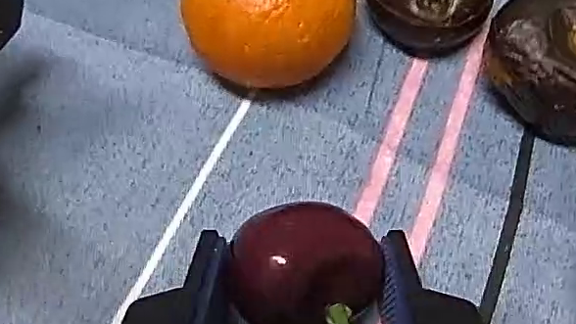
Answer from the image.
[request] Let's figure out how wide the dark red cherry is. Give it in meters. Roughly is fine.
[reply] approx. 0.03 m
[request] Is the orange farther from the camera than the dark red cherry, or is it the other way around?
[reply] the orange
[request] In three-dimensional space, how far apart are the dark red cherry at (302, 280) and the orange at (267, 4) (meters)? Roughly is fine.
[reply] approx. 0.06 m
